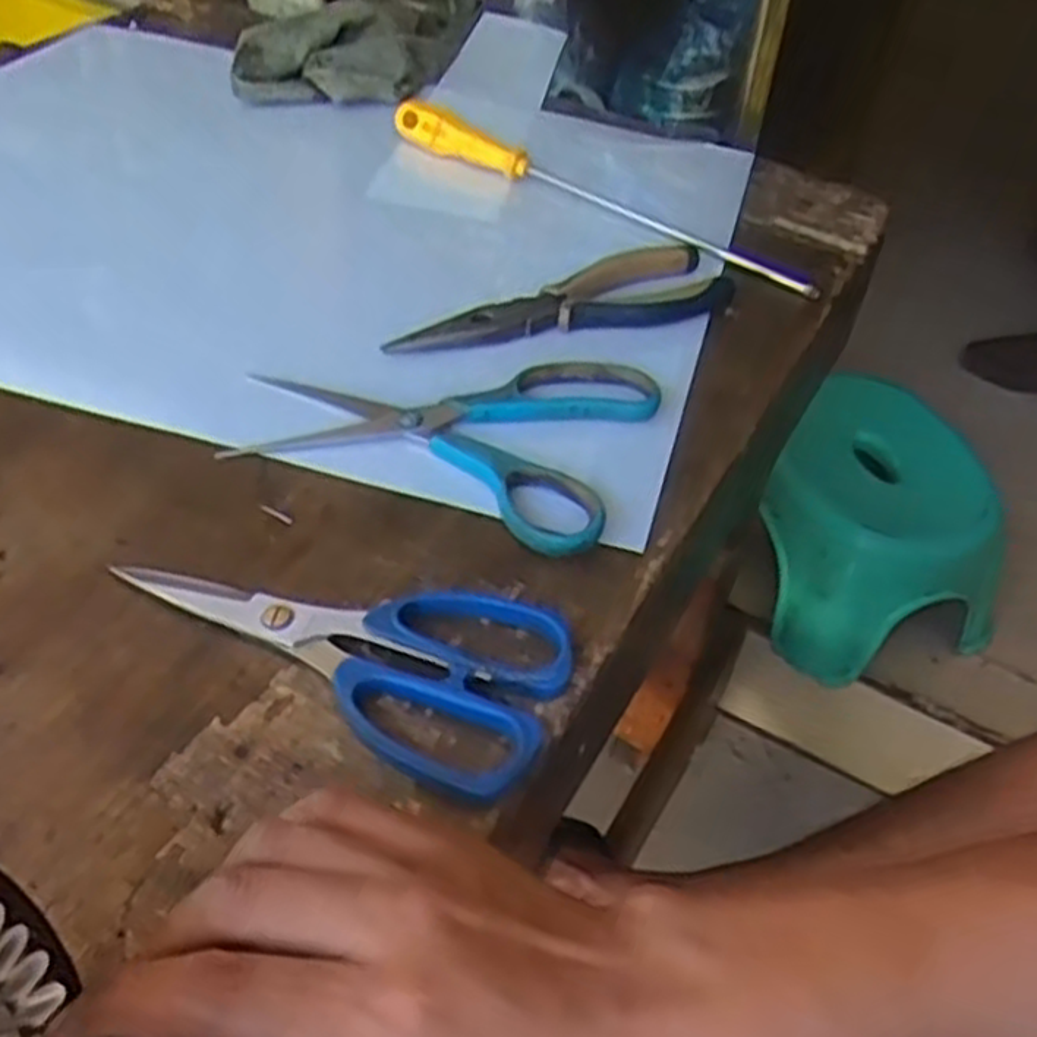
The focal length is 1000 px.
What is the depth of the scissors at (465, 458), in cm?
46.4
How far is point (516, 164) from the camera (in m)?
0.60
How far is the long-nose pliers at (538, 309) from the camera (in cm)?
52.7
